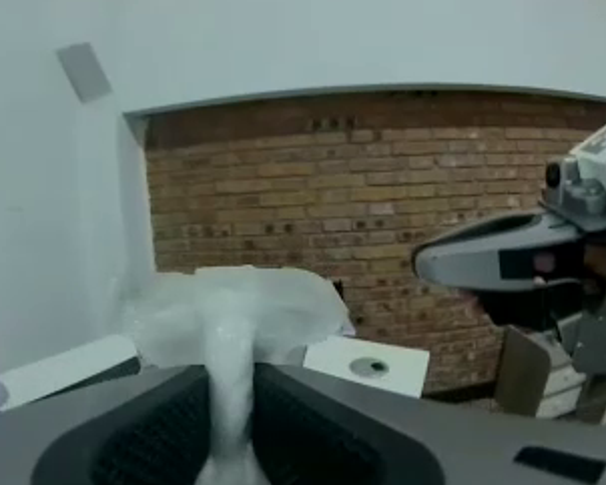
[INFO] the spot at pixel (384,241) depth value: 57.3 in
[INFO] nearest pick (the spot at pixel (77,163), the spot at pixel (39,353)): The spot at pixel (39,353)
[INFO] depth of the spot at pixel (406,167): 55.5 in
[INFO] distance between the spot at pixel (384,241) and the spot at pixel (77,163): 56.3 in
[INFO] farther of the spot at pixel (63,331) and the spot at pixel (448,33): The spot at pixel (448,33)
